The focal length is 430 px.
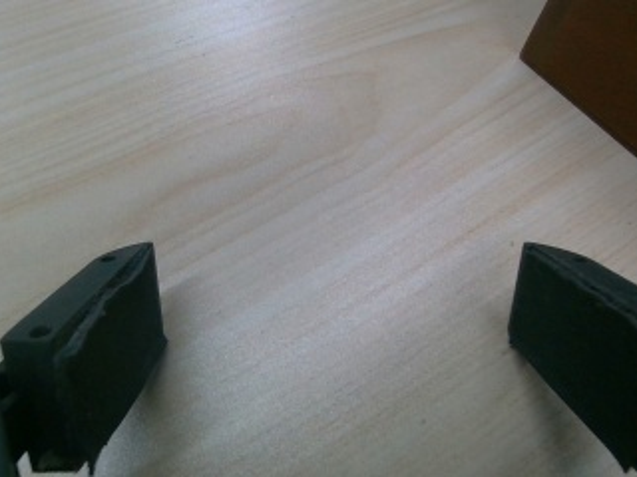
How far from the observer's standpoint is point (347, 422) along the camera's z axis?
0.10 m

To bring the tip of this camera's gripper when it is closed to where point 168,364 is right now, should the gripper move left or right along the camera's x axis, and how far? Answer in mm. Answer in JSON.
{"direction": "left", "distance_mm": 38}

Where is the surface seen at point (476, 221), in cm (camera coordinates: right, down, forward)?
(4.3, -0.5, 12.1)

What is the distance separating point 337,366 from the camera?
10.1 centimetres

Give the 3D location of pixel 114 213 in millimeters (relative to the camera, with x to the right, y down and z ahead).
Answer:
(-57, -7, 117)

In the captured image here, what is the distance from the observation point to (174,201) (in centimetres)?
11.9

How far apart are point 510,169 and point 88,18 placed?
0.514 ft

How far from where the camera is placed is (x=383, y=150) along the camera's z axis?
132 millimetres

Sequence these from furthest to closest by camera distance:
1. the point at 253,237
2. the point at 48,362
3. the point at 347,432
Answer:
the point at 253,237
the point at 347,432
the point at 48,362

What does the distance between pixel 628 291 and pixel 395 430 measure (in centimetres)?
5.2

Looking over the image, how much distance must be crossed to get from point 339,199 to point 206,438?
0.227 feet

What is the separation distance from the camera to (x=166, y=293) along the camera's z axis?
0.351 feet

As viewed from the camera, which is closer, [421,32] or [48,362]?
[48,362]

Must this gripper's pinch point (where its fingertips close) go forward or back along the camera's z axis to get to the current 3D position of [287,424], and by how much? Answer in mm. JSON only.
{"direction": "back", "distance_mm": 20}

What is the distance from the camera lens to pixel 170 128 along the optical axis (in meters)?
0.13

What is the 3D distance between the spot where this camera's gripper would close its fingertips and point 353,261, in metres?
0.006

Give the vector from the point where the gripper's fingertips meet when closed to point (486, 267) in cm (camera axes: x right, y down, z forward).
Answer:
(4.1, 0.0, 0.1)

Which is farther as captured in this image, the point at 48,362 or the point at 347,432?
the point at 347,432

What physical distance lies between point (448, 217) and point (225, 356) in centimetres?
7.0

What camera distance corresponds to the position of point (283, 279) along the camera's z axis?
0.362 ft

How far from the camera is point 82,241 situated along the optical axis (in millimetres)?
112

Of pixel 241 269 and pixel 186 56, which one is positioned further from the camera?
pixel 186 56

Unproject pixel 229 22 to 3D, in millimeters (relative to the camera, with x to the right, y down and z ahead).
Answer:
(-33, -80, 157)

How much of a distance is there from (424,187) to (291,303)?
0.170 feet

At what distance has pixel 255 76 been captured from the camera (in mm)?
145

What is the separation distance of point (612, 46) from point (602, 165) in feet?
0.11

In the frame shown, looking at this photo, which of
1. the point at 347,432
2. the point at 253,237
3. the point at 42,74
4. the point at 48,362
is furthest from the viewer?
the point at 42,74
